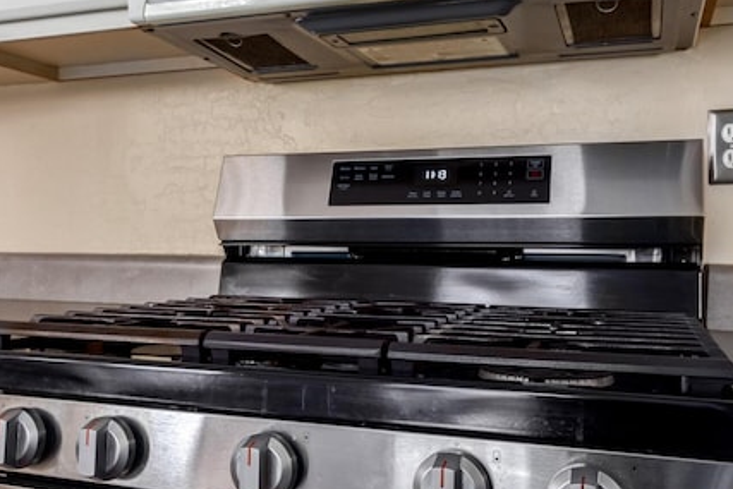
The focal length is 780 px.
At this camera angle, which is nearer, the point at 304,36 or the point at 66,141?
the point at 304,36

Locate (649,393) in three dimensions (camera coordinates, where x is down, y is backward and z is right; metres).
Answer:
(0.12, -0.63, 0.23)

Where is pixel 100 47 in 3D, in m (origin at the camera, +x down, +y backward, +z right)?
(-0.37, -1.44, -0.49)

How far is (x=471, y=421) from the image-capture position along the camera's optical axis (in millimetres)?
662

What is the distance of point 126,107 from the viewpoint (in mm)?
1622

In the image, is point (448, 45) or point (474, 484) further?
point (448, 45)

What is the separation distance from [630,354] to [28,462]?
611 millimetres

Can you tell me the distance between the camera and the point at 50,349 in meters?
0.88

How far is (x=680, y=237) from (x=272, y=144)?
756mm

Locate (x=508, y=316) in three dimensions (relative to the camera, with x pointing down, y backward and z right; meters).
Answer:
(0.10, -1.05, 0.19)

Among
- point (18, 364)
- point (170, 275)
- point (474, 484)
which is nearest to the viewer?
point (474, 484)

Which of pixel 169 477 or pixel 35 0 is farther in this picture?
pixel 35 0

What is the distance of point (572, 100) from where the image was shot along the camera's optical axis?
4.31ft

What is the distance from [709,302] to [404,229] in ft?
1.57

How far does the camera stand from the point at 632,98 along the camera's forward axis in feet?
4.21

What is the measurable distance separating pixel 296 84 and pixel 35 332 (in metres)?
0.77

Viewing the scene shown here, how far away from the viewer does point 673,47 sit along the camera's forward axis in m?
1.23

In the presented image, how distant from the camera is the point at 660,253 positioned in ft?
3.82

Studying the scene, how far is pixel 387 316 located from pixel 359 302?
9.2 inches

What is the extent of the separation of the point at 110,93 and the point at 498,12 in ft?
3.00

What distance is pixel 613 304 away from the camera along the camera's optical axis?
1.17 m

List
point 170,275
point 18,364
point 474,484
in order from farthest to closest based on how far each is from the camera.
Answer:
point 170,275, point 18,364, point 474,484

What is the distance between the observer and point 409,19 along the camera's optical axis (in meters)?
1.09
